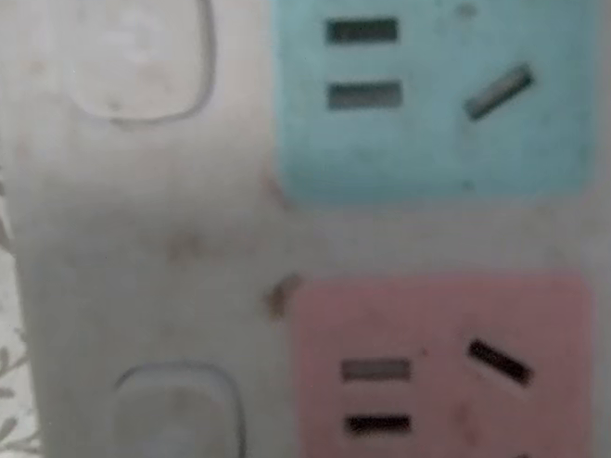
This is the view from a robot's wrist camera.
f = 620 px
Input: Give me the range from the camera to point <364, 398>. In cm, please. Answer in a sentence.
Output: The z-distance from the camera to point <364, 398> is 7 centimetres.
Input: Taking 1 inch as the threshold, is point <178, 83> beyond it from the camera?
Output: yes
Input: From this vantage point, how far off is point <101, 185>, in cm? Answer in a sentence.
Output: Seen from the camera, point <101, 185> lies at a depth of 7 centimetres.
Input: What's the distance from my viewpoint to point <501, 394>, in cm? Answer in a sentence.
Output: The range from the camera to point <501, 394> is 7 centimetres.
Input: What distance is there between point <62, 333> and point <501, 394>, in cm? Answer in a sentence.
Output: A straight line from point <62, 333> to point <501, 394> would be 5 centimetres long.
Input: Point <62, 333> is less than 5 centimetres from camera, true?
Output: no
